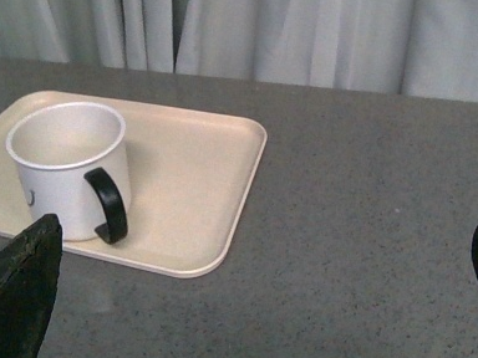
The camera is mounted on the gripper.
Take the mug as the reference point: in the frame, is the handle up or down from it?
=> down
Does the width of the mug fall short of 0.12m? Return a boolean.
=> True
